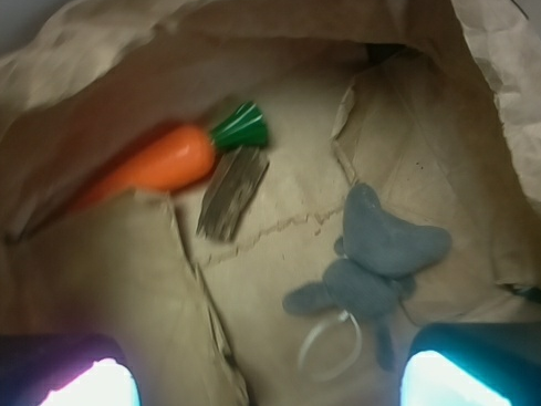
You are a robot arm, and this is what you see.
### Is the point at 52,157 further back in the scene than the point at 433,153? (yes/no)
No.

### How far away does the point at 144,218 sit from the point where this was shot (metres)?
0.200

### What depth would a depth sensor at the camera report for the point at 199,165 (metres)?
0.199

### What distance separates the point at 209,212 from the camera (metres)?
0.197

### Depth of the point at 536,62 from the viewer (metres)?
0.113

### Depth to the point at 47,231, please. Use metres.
0.203

